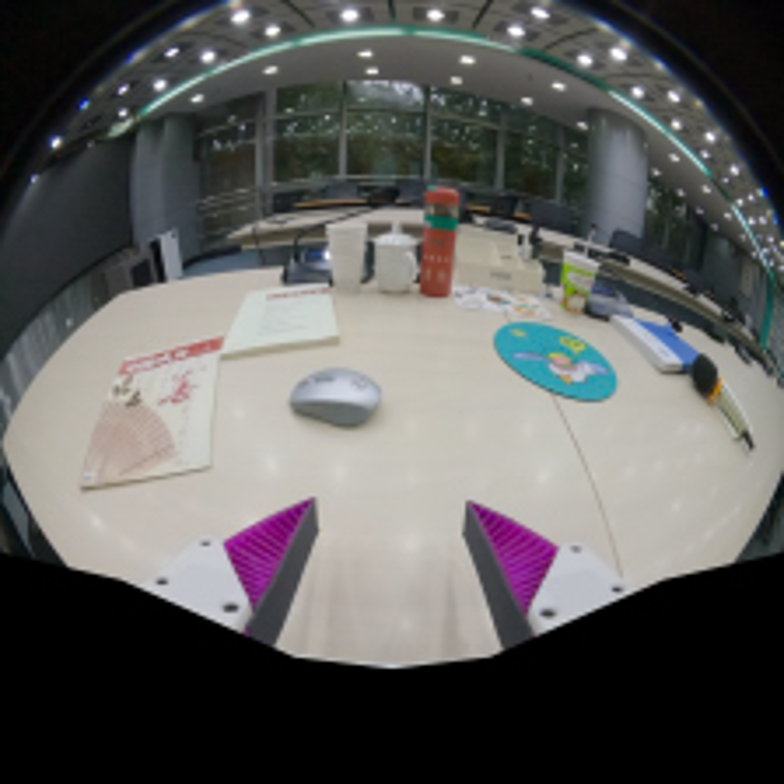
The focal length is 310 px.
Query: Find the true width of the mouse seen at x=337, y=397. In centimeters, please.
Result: A gripper closing on the mouse seen at x=337, y=397 needs an opening of about 5.8 cm.
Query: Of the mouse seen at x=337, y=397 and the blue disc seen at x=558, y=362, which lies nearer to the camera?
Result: Between the mouse seen at x=337, y=397 and the blue disc seen at x=558, y=362, the one closer to the camera is the mouse.
